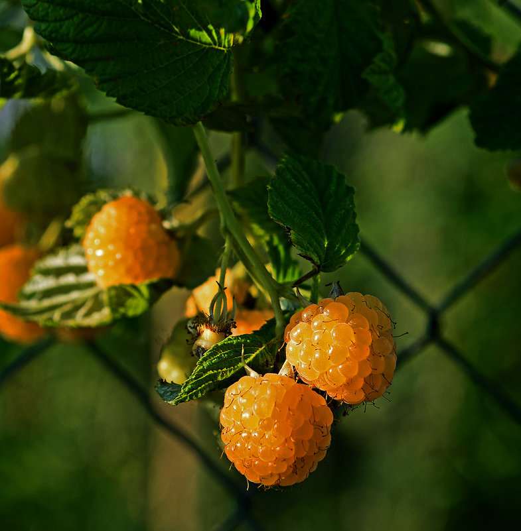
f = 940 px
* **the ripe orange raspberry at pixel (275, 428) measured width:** 1.9 cm
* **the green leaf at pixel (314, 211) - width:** 1.4 cm
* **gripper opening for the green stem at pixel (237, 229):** 0.2 cm
